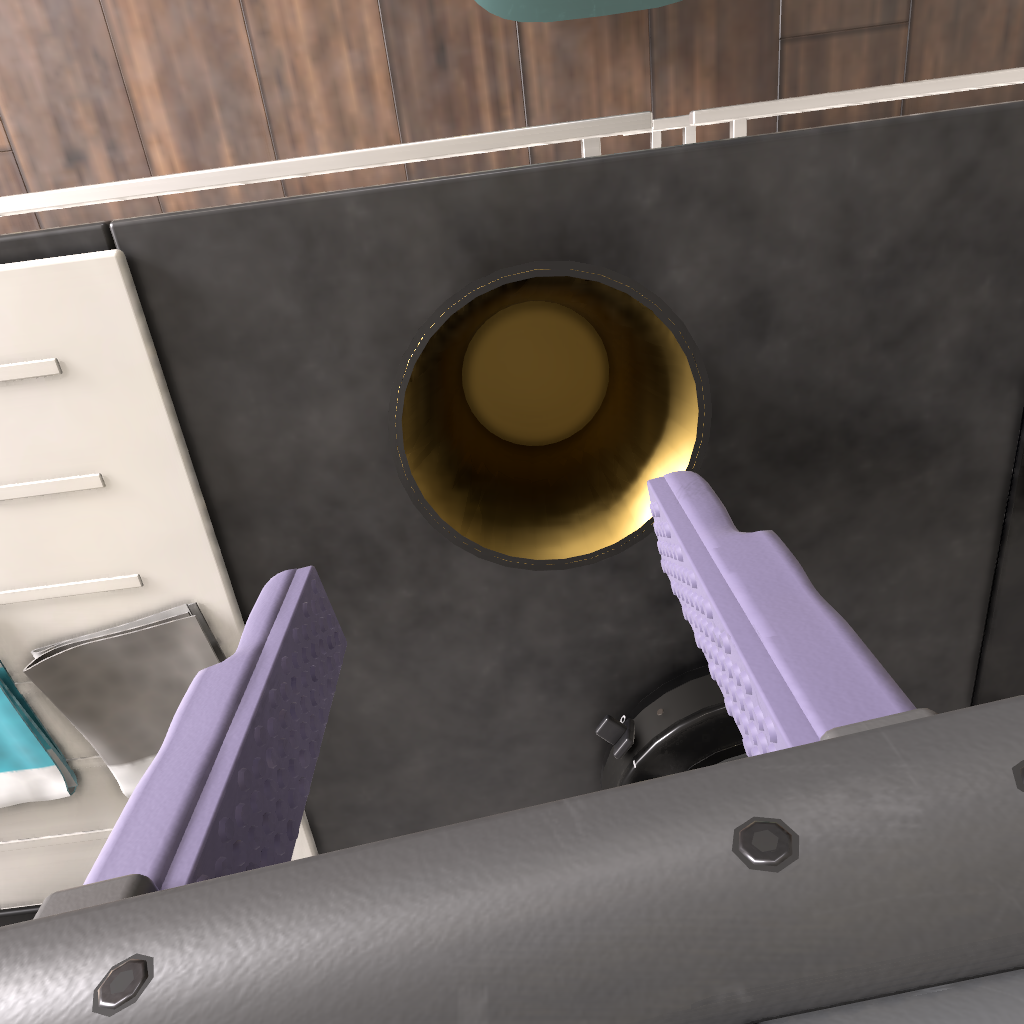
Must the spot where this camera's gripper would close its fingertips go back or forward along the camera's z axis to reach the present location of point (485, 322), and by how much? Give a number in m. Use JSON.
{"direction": "forward", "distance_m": 0.215}

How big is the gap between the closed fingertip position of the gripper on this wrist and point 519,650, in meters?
0.311

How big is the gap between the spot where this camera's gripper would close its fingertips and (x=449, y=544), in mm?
272

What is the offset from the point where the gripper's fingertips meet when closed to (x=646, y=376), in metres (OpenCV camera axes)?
(0.065, -0.072, 0.190)

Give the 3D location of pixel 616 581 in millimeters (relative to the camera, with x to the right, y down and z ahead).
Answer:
(60, 40, 437)

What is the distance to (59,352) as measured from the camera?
0.361 meters

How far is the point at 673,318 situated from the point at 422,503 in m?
0.125

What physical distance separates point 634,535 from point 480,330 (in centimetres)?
12.7

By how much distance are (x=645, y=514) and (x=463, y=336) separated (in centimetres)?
11.6

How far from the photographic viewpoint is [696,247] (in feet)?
1.184

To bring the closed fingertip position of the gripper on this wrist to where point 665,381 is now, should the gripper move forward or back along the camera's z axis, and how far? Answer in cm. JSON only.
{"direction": "forward", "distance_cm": 17.5}

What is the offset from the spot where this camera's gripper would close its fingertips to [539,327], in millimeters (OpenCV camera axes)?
(18, -101, 217)

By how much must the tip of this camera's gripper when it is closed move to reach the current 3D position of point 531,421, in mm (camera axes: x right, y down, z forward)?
(14, -57, 237)

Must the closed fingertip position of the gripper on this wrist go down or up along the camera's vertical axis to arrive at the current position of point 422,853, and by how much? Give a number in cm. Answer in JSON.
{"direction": "down", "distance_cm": 1.8}

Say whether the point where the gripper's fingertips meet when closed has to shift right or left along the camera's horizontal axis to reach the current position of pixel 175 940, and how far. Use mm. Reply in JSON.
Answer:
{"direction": "left", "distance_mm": 23}

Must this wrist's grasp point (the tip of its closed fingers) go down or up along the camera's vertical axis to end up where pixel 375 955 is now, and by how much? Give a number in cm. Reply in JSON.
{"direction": "down", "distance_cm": 2.2}

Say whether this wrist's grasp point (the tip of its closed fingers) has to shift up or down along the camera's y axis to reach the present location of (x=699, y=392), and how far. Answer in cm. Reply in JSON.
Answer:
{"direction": "up", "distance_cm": 5.8}

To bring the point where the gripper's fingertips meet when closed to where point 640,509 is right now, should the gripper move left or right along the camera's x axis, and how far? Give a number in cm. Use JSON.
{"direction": "right", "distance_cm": 6.1}

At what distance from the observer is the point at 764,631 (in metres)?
0.096

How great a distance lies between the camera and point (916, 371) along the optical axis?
1.286ft
